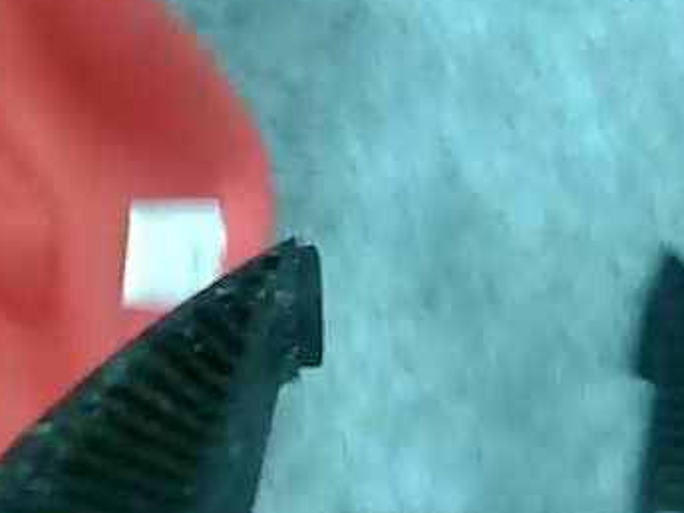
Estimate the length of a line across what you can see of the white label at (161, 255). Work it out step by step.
True size ≈ 1.7 cm
Edge pixels: (124, 255), (223, 255)
Size in pixels = 223 - 124 = 99 px
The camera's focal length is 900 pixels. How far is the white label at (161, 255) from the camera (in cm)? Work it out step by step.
Distance = focal length · true size / size in pixels = 900 · 1.7 / 99 = 15.5 cm
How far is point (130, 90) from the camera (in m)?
0.152
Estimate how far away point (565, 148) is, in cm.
18.2
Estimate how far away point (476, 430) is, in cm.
18.7
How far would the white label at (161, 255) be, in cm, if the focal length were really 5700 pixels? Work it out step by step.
Distance = focal length · true size / size in pixels = 5700 · 1.7 / 99 = 97.9 cm
